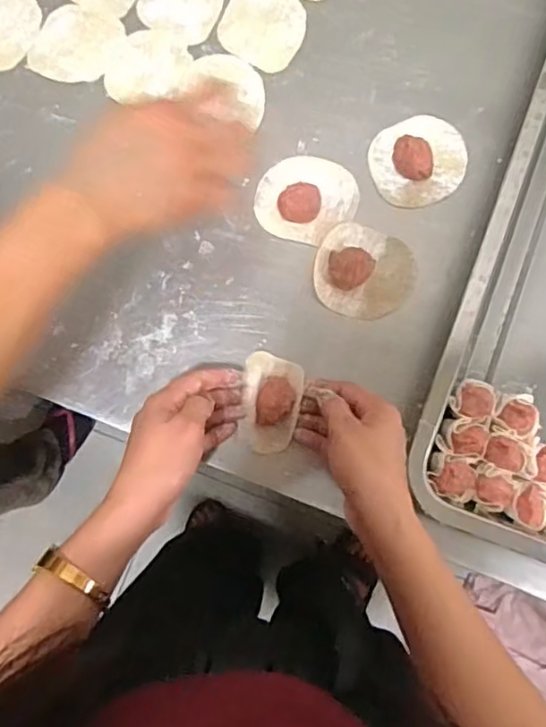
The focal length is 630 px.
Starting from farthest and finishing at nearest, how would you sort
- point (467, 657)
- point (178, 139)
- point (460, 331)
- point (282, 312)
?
1. point (282, 312)
2. point (460, 331)
3. point (178, 139)
4. point (467, 657)

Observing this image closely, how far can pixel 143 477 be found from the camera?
0.401m

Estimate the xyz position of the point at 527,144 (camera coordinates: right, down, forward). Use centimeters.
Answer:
(19.9, -17.2, 48.5)

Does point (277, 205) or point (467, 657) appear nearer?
point (467, 657)

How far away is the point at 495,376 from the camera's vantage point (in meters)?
0.500

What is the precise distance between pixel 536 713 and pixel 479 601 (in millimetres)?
919

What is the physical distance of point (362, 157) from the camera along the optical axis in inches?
21.05

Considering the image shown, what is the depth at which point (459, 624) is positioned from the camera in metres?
0.357

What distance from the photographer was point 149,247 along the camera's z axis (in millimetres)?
523

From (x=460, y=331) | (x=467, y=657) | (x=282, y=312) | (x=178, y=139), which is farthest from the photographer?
(x=282, y=312)

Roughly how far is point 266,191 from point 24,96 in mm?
234

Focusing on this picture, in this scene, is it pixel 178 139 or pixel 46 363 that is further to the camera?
pixel 46 363

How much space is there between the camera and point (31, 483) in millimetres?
1107

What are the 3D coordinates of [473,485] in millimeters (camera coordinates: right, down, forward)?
(147, 89, 462)

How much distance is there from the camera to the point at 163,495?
1.314 ft

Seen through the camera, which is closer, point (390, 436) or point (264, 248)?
point (390, 436)

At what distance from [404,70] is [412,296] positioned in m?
0.205

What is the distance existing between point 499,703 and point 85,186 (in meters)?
0.363

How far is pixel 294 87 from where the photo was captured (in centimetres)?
54.7

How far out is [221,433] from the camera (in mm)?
489

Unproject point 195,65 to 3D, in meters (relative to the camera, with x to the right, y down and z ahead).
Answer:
(-0.069, -0.264, 0.546)

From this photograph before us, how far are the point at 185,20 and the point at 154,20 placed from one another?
2.8 cm

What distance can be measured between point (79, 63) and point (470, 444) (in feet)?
1.532
